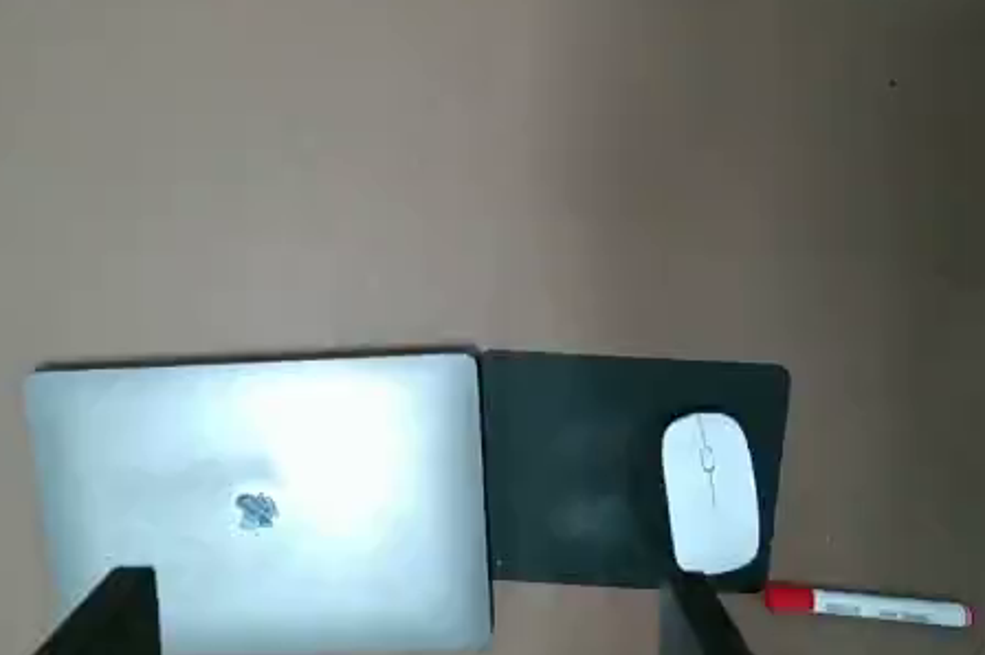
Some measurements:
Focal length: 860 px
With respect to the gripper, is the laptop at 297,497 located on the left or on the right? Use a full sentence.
Relative to the gripper, the laptop at 297,497 is on the left.
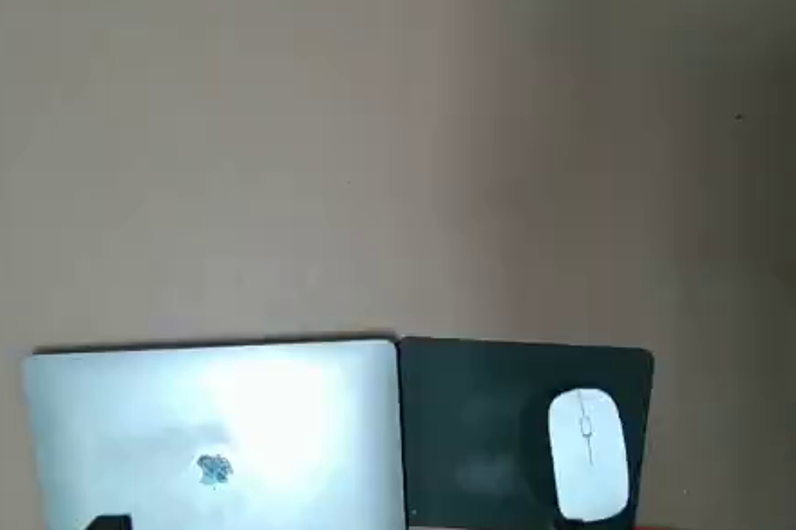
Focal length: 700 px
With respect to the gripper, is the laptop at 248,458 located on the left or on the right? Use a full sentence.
Relative to the gripper, the laptop at 248,458 is on the left.
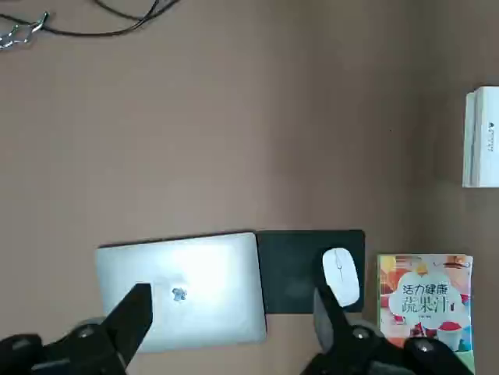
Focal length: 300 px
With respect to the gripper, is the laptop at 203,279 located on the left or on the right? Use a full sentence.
Relative to the gripper, the laptop at 203,279 is on the left.
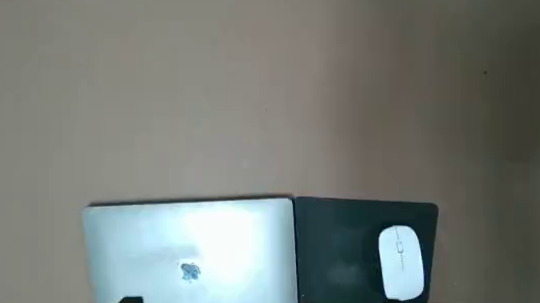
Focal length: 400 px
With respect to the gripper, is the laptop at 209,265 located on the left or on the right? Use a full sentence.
Relative to the gripper, the laptop at 209,265 is on the left.
